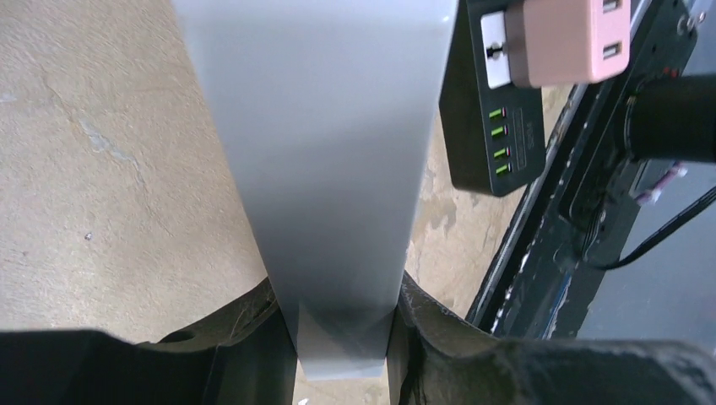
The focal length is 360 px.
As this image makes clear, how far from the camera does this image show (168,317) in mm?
158

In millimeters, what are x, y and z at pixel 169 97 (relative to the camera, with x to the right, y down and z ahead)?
(-76, -42, 140)

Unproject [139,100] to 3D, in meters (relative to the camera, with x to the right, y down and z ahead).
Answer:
(-0.085, -0.040, 0.136)

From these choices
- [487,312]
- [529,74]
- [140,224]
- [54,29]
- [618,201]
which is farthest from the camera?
[618,201]

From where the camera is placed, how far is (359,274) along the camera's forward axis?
0.087 metres

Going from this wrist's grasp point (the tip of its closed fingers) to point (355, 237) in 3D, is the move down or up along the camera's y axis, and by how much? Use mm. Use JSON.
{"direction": "up", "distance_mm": 18}

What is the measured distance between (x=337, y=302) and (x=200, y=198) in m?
0.090

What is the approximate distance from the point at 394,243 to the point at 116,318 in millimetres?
134

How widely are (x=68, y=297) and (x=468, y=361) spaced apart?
0.521ft

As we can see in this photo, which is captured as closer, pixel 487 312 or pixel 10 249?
pixel 10 249

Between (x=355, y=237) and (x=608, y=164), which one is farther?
(x=608, y=164)

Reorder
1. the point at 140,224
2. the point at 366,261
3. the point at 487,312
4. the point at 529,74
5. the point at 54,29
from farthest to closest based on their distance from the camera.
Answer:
the point at 487,312
the point at 529,74
the point at 140,224
the point at 54,29
the point at 366,261

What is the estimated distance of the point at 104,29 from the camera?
0.414 ft

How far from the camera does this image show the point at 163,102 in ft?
0.459

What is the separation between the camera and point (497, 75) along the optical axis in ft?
0.596

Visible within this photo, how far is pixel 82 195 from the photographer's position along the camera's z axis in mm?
133

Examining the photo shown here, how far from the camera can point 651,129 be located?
0.863 feet

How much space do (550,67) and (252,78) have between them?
0.527 ft

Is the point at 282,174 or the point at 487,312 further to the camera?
the point at 487,312

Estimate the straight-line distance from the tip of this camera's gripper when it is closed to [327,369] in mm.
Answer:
39

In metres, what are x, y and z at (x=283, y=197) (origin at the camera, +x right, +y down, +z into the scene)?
(-0.014, -0.001, 0.065)

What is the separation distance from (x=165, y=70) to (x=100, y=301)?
9.5 centimetres

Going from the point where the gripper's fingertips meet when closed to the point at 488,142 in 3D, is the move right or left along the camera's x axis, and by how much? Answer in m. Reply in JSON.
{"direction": "right", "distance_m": 0.074}

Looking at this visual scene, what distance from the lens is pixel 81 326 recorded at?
5.60 inches

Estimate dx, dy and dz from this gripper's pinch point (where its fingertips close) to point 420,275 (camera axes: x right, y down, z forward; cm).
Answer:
(4.3, 1.8, 7.9)

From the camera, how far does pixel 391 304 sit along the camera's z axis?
0.325 feet
